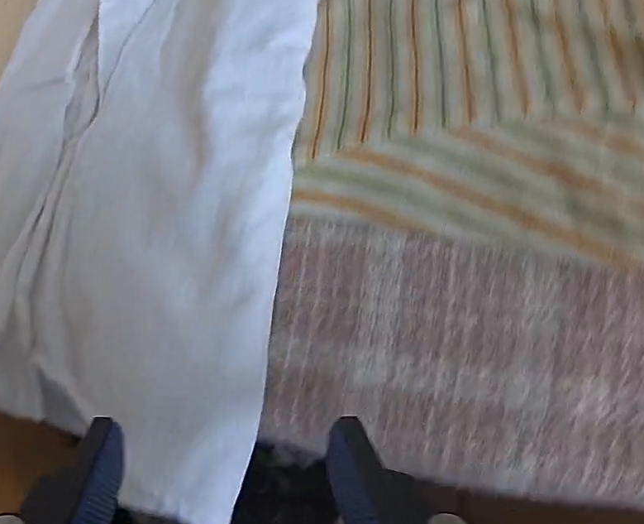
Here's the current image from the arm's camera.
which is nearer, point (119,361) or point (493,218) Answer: point (493,218)
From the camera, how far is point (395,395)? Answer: 13.0 centimeters
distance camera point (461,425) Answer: 12.2 centimeters
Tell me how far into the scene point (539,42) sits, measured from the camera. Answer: 13.9 centimeters
